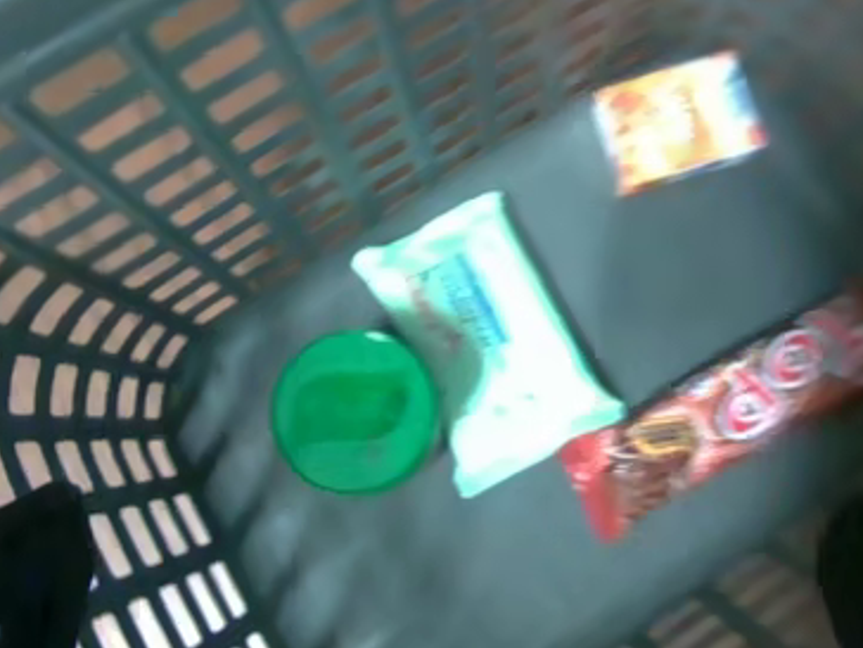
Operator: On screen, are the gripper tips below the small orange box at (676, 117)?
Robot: yes
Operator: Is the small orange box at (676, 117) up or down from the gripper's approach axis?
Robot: down
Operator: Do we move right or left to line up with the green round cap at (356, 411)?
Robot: left
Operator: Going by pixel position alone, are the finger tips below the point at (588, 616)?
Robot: no
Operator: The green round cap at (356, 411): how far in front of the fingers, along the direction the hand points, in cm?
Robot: around 17.6 cm
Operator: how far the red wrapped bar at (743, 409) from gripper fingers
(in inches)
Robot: around 12.1 in
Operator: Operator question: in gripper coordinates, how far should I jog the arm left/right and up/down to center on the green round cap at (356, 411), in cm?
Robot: left 3.6 cm / down 11.8 cm
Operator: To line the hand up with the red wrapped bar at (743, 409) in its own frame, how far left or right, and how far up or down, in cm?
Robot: right 14.0 cm / down 15.5 cm
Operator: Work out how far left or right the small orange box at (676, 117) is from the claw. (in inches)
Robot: right 4.6 in
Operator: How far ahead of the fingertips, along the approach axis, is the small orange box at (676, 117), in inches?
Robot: around 12.5 in
